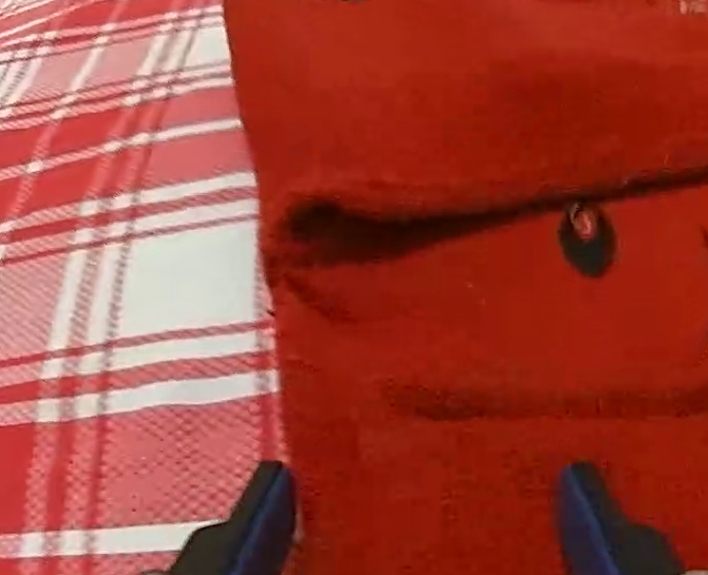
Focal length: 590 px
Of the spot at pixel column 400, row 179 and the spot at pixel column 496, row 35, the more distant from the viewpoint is the spot at pixel column 496, row 35.
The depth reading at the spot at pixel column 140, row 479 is 13.8cm.
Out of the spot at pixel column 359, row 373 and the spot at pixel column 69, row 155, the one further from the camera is the spot at pixel column 69, row 155.
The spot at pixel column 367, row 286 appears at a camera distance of 16.3cm.
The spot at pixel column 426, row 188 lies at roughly 17.0cm from the camera.
